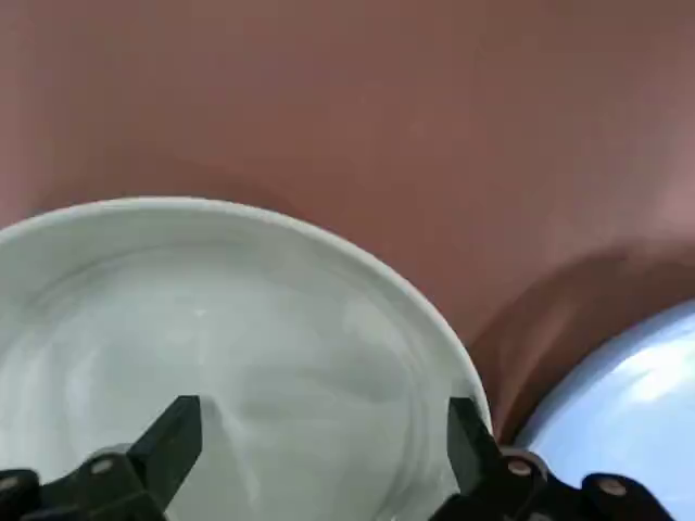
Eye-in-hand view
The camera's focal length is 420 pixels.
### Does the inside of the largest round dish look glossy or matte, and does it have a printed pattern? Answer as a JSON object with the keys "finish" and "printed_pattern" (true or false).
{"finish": "glossy", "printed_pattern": false}

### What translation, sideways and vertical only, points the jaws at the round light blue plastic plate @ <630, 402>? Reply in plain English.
Correction is 11.9 cm right and 0.4 cm down.

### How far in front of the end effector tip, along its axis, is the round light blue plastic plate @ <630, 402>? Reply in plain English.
1.1 cm from the fingertips.

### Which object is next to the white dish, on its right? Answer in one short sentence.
A light blue round object is to the right of the white dish.

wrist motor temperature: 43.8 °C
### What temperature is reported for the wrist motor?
43.8 °C

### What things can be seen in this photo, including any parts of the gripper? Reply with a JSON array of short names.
["white round dish", "light blue round object", "reddish-brown surface", "black gripper fingers"]

